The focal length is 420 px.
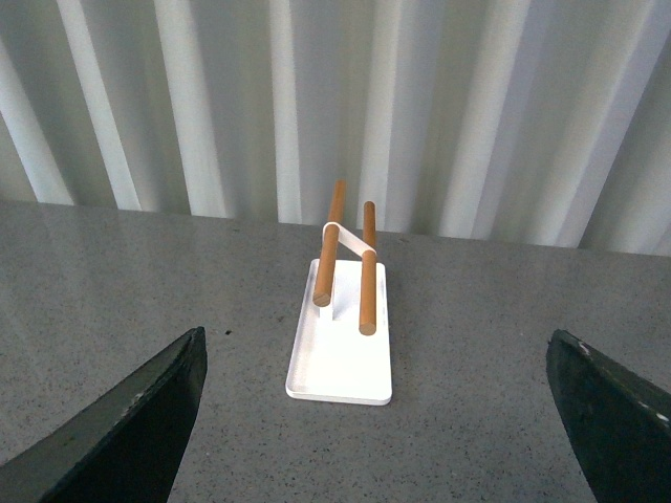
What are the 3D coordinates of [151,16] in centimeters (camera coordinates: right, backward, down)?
(-26.0, -58.6, -34.1)

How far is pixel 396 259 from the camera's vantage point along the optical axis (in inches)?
25.64

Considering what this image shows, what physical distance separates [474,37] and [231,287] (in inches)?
18.47

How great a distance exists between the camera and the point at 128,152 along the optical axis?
0.681m

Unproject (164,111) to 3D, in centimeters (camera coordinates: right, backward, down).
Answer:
(-27.6, -67.2, -23.6)

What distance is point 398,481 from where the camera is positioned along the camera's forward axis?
1.141 ft

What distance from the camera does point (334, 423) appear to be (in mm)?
393

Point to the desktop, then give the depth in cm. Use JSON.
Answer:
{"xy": [472, 347], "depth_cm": 48.8}

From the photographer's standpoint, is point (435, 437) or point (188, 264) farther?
point (188, 264)

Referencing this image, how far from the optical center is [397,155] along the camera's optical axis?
0.638m

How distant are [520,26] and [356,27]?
8.25 inches

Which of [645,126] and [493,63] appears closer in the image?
[493,63]

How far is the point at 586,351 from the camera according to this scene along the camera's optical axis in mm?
88

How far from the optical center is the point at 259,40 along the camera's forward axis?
588 millimetres

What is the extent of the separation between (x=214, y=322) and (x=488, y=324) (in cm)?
33.9

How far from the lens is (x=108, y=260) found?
616 mm

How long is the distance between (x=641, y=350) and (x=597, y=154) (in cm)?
28.1
